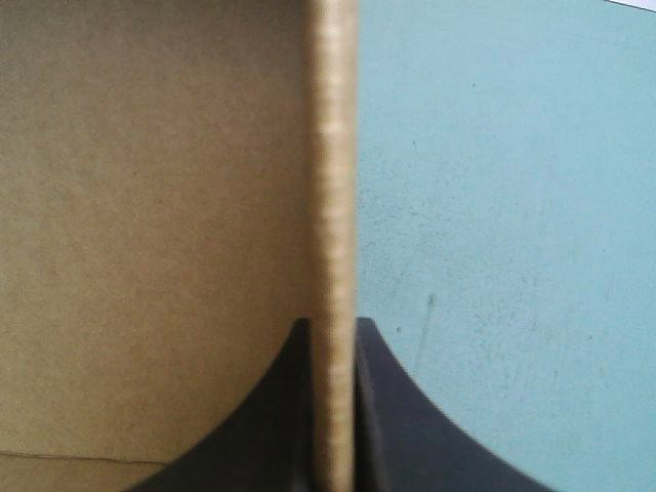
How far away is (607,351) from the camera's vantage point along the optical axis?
41.7 centimetres

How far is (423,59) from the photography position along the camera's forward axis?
495 mm

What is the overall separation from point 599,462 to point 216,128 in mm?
394

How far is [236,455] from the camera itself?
67 mm

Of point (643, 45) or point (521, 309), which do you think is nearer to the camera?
point (521, 309)

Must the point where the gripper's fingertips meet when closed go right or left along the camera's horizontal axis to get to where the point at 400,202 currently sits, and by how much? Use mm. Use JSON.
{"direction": "right", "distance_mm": 64}

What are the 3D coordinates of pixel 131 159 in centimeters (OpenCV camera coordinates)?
(-6.3, -2.0, 16.5)

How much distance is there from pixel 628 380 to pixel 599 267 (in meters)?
0.09

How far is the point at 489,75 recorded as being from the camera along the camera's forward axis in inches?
19.46

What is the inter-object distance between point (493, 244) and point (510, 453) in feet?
0.54

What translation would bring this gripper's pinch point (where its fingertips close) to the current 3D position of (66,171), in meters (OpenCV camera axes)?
(-0.086, -0.049, 0.043)

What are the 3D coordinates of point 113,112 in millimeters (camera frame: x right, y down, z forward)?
(-68, -35, 163)

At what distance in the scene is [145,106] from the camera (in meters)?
0.16

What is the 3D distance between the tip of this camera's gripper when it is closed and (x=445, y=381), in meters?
0.31

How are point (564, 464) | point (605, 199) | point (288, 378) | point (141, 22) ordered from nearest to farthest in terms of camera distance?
1. point (288, 378)
2. point (141, 22)
3. point (564, 464)
4. point (605, 199)

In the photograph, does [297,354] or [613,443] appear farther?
[613,443]

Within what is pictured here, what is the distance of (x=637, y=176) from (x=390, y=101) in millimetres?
236

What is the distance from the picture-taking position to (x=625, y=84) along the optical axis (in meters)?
0.50

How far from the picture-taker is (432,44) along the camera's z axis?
500mm

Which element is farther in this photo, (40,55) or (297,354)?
(40,55)

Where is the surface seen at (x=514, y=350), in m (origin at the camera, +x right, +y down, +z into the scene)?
(0.152, 0.104, 0.414)

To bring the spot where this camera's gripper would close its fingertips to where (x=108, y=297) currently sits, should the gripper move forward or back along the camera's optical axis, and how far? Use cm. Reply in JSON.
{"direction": "forward", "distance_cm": 5.0}

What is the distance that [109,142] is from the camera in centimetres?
16.4

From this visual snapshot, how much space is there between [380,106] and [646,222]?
0.848 ft

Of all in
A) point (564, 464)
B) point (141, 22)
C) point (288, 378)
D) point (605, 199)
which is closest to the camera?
point (288, 378)

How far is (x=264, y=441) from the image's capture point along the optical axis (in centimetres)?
7.1

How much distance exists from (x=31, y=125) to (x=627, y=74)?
530mm
